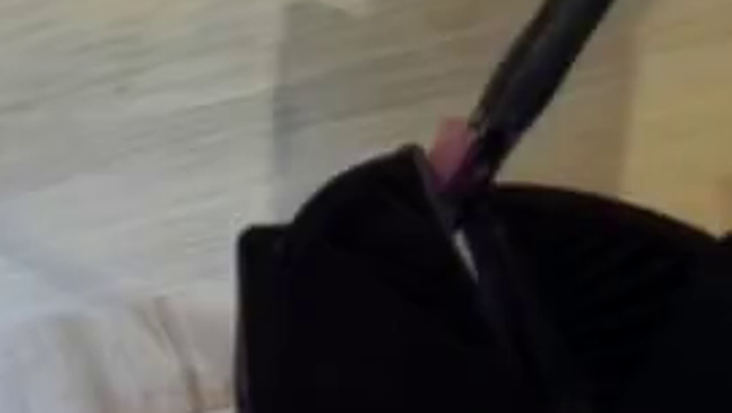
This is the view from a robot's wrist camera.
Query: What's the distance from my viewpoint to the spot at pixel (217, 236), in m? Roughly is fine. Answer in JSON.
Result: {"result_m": 0.33}
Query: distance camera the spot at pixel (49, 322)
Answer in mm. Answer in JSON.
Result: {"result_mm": 330}
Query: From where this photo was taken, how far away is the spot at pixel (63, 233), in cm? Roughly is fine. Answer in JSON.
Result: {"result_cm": 32}
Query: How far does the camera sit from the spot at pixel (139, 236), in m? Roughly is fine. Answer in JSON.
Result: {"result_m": 0.32}
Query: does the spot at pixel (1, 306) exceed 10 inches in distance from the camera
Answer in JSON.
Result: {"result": true}
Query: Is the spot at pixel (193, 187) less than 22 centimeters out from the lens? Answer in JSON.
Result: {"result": false}
